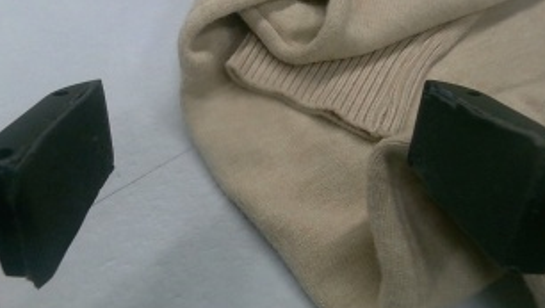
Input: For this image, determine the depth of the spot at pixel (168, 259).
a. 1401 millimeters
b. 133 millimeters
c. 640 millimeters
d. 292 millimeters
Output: b. 133 millimeters
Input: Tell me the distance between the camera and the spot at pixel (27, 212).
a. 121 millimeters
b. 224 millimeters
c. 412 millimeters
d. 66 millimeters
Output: d. 66 millimeters
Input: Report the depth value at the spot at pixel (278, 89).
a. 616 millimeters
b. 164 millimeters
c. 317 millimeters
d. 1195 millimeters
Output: b. 164 millimeters
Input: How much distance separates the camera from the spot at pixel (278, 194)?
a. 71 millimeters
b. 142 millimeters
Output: b. 142 millimeters
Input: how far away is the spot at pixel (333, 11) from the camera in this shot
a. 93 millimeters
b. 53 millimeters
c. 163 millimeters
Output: c. 163 millimeters
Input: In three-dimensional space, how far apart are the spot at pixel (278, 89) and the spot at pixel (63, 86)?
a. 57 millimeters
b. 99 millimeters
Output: b. 99 millimeters
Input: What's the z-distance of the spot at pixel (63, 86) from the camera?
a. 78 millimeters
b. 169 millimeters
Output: b. 169 millimeters
